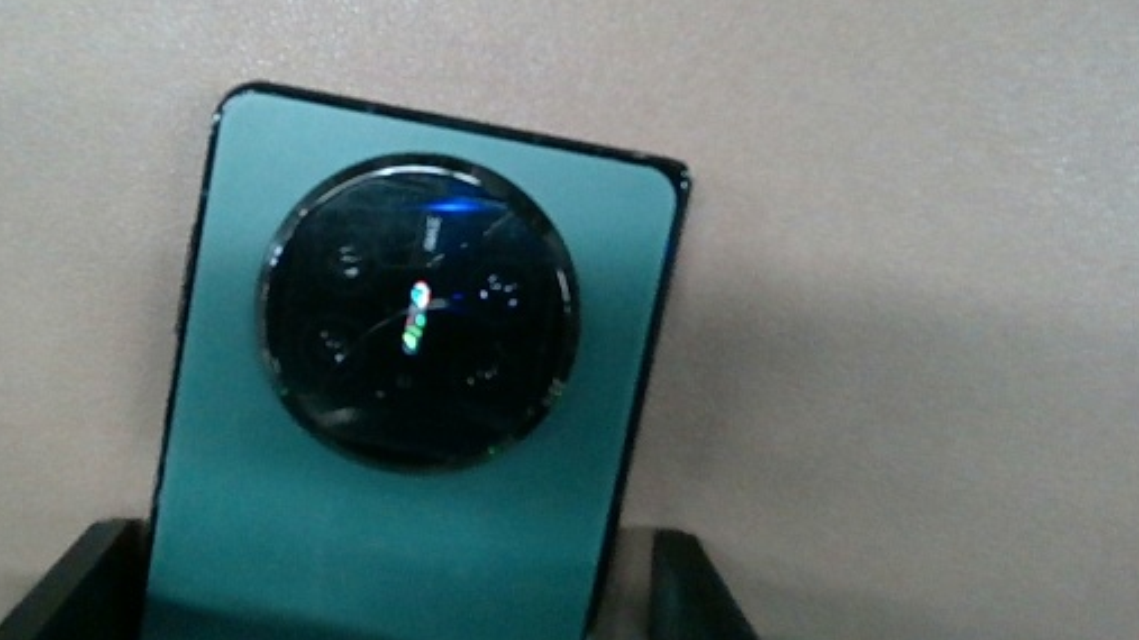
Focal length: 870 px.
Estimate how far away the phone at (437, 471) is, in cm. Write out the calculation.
Real size ≈ 6.9 cm
Endpoints: (168, 419), (618, 506)
Size in pixels = sqrt((618 - 168)^2 + (506 - 419)^2) = 458 px
Distance = focal length * real size / size in pixels = 870 * 6.9 / 458 = 13.1 cm
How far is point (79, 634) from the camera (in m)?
0.13
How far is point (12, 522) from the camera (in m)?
0.14
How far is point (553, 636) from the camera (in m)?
0.13
